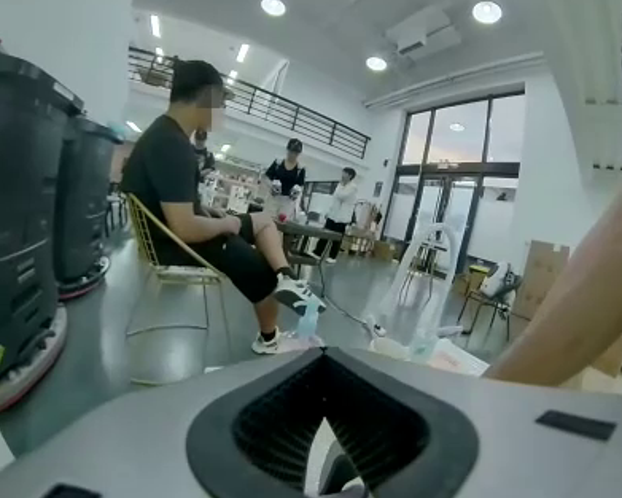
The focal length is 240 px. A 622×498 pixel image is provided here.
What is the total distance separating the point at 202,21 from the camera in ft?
13.716

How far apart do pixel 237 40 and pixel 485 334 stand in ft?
26.004

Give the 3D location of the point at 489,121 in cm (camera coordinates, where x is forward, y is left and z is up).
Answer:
(417.1, -399.2, 280.7)

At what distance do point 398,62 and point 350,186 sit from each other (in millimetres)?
4203

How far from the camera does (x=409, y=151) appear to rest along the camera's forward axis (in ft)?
19.632

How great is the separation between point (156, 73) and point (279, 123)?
3263mm

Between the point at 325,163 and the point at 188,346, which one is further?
the point at 325,163

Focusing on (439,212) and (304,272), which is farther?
(439,212)

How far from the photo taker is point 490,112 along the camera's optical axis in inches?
162.36

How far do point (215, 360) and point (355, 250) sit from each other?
494.8cm

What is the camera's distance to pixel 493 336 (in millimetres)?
2228

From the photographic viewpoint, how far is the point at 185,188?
2.377ft

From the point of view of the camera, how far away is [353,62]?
5.464 metres

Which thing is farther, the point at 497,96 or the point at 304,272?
the point at 497,96

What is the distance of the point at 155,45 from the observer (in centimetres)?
429.6

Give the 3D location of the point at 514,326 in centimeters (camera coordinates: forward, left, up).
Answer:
(265.1, -279.3, -113.0)

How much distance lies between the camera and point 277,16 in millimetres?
4177
